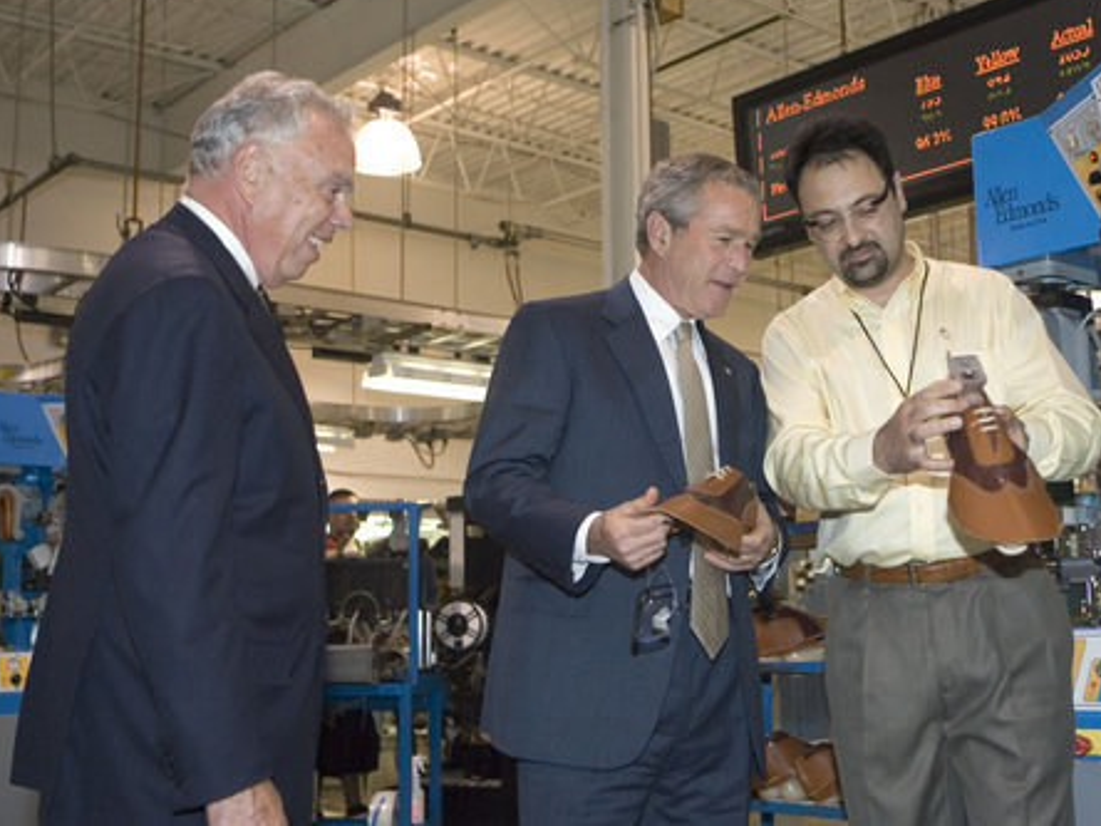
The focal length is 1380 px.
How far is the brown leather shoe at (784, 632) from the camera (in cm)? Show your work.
Edges: (754, 632), (824, 632)
Physical span across the line of sight ≈ 27.0 cm
Apparent span = 824 - 754 = 70 px
Distance from the camera = focal length · physical span / apparent span = 1380 · 27.0 / 70 = 532.3 cm
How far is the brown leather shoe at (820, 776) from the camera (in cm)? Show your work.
Edges: (818, 742), (818, 803)
Physical span across the line of sight ≈ 22.2 cm
Apparent span = 803 - 742 = 61 px
Distance from the camera = focal length · physical span / apparent span = 1380 · 22.2 / 61 = 502.2 cm
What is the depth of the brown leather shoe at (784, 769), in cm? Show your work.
Edges: (788, 734), (762, 798)
Physical span across the line of sight ≈ 26.1 cm
Apparent span = √((788 - 762)² + (798 - 734)²) = 69 px
Distance from the camera = focal length · physical span / apparent span = 1380 · 26.1 / 69 = 522.0 cm
